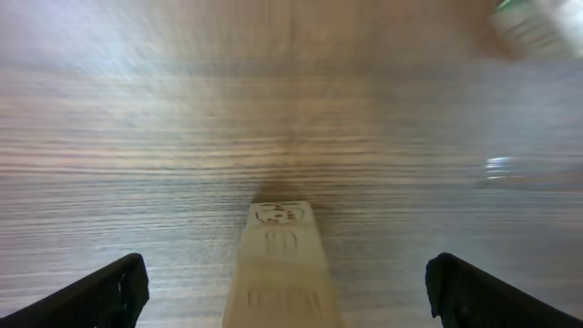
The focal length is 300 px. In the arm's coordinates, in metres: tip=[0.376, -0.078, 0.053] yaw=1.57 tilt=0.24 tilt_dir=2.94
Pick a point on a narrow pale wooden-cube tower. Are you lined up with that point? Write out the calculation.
Narrow pale wooden-cube tower: pixel (281, 264)
Where the gripper would land: (289, 269)
Error right in the picture ≈ -0.003 m
Error up in the picture ≈ -0.001 m
Picture right, in the arm's axes = (cos(yaw), sin(yaw)) = (cos(1.57), sin(1.57)) = (0.001, 1.000)
Picture up, in the arm's axes = (-sin(yaw), cos(yaw)) = (-1.000, 0.001)
Move = error right × picture right + error up × picture up = -0.003 × (0.001, 1.000) + (-0.001) × (-1.000, 0.001) = (0.001, -0.003) m
New position = tip + move = (0.376, -0.078) + (0.001, -0.003) = (0.377, -0.081) m
Length of the move = √(0.001² + (-0.003)²) = 0.003 m
Lined up (within 0.02 m)? 0.003 < 0.02, so yes
